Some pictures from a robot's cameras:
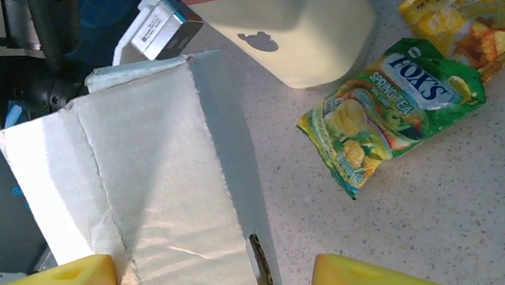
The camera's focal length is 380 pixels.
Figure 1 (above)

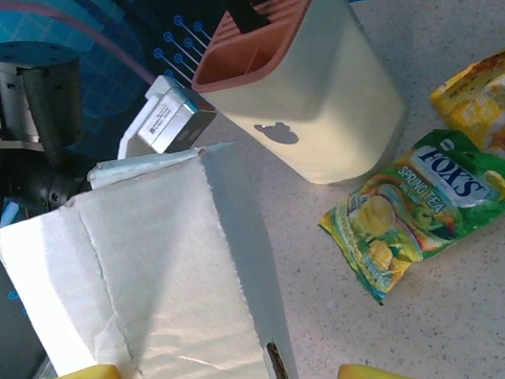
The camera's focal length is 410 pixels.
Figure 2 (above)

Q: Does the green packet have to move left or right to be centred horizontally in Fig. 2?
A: left
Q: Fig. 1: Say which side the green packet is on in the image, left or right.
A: right
